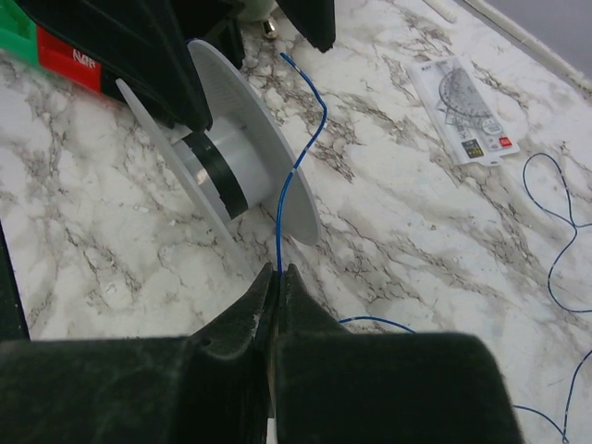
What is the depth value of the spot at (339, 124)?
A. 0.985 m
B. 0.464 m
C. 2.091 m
B
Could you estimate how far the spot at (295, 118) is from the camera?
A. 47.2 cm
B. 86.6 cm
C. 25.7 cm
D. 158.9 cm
A
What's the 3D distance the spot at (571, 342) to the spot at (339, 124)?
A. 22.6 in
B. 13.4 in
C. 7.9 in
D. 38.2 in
B
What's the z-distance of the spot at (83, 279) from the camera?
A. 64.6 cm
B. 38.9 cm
B
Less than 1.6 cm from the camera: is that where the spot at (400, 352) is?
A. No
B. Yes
A
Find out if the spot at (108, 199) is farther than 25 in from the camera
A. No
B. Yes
A
